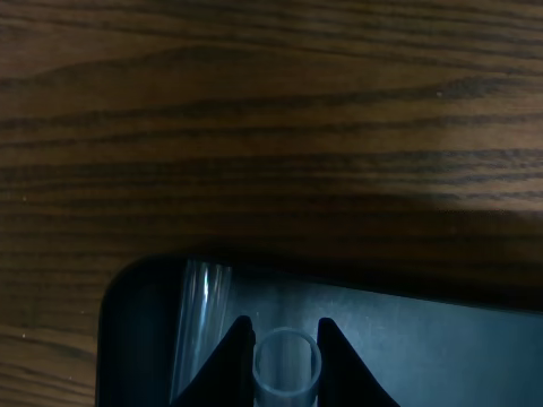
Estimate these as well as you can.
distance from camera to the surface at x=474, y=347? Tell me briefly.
It's 0.140 m away.
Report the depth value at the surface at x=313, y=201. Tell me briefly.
The depth is 0.140 m.
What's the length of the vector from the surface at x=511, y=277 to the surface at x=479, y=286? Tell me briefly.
About 0.013 m.
